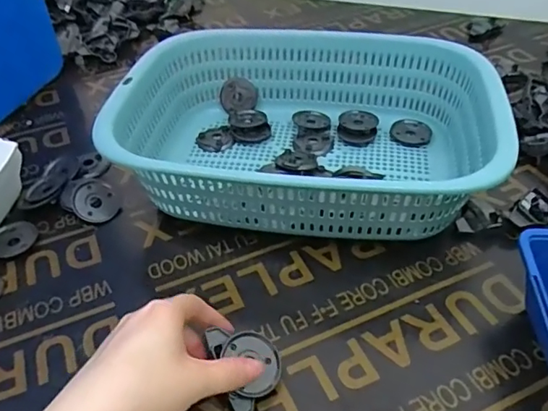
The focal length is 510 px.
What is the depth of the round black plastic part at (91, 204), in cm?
48.9
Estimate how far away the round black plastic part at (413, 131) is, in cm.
54.5
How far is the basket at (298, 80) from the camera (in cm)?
49.3
